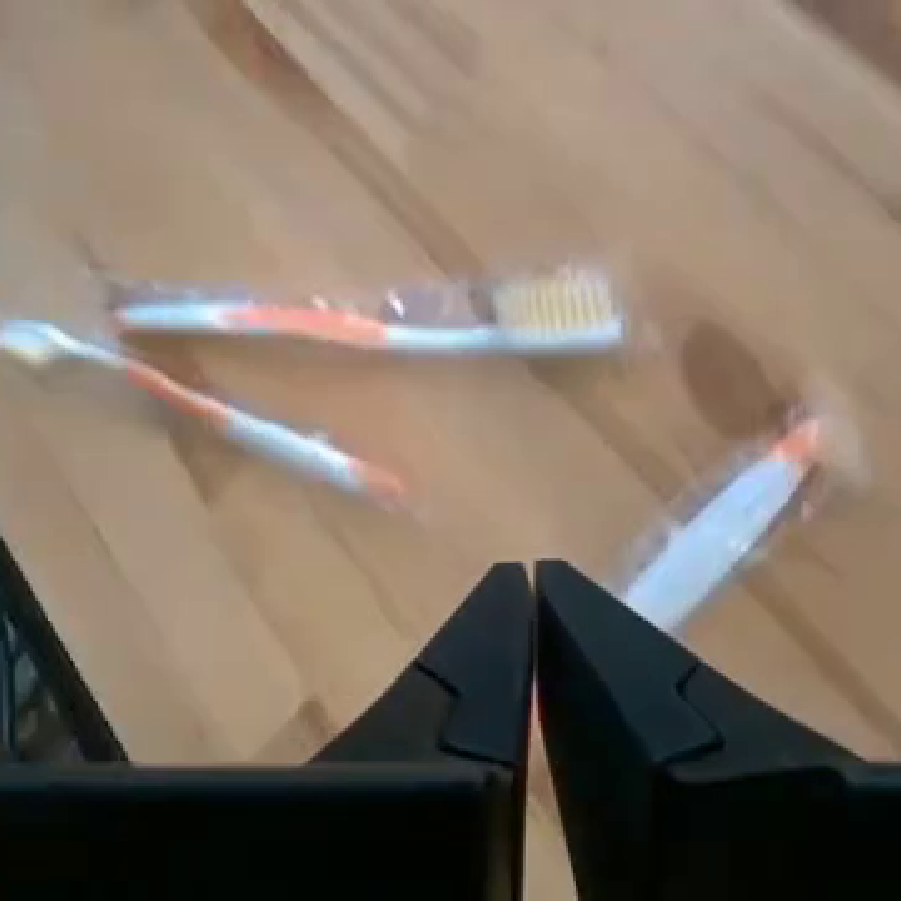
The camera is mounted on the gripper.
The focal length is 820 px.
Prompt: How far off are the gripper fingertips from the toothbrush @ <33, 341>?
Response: 256 millimetres

